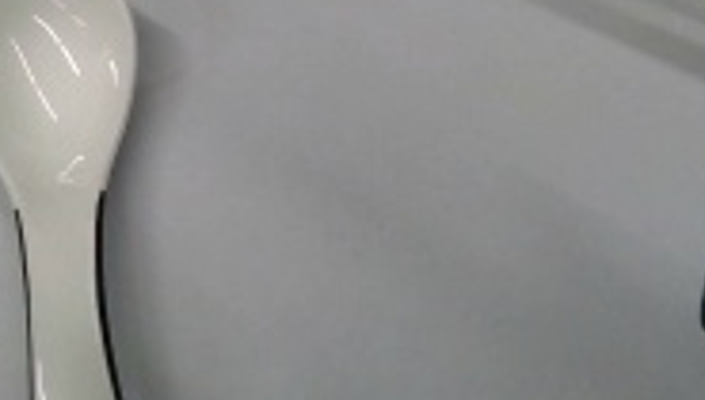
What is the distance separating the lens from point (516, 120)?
0.605 ft

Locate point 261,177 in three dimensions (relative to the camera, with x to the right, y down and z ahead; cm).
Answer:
(-2.0, -0.5, 17.8)

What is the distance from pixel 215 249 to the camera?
0.553ft

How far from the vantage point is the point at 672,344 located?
15.6 centimetres

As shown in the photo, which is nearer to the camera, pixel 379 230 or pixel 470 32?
pixel 379 230

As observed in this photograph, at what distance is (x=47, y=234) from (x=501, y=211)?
90 millimetres

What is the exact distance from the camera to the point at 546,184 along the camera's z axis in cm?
17.5

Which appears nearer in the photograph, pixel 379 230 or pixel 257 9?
pixel 379 230

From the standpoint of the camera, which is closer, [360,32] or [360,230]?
[360,230]

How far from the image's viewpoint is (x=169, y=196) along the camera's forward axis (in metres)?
0.176

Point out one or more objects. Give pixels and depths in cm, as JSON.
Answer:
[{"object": "white spoon", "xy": [51, 116], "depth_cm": 17.5}]

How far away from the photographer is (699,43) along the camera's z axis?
19.5 centimetres

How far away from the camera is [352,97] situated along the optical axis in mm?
189

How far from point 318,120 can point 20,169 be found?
66mm

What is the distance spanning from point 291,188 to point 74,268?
0.048 m

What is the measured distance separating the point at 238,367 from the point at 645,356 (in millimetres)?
71

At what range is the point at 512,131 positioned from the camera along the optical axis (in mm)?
183

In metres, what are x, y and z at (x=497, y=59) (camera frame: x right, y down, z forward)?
(0.033, -0.033, 0.194)
